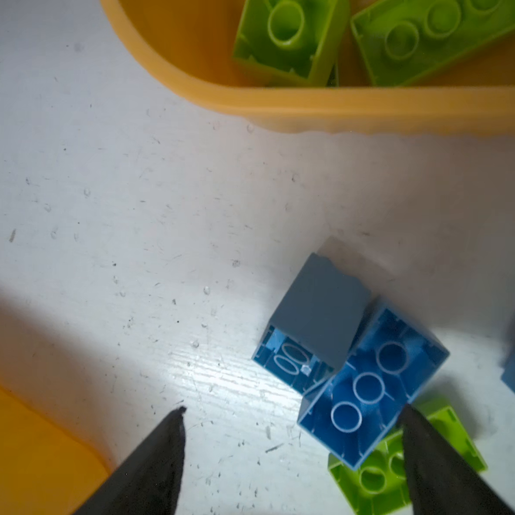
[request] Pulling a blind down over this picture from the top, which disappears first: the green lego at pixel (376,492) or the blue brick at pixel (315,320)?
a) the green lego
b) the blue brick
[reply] b
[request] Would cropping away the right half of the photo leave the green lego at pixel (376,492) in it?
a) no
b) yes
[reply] a
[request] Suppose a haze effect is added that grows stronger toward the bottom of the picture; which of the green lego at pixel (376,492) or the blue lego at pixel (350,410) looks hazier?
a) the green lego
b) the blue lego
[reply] a
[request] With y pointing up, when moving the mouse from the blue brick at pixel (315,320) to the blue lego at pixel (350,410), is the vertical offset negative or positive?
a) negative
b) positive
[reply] a
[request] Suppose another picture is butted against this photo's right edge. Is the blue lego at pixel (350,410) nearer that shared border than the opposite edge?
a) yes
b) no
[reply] a
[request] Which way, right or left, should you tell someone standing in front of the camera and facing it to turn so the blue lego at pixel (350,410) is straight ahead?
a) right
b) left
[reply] b
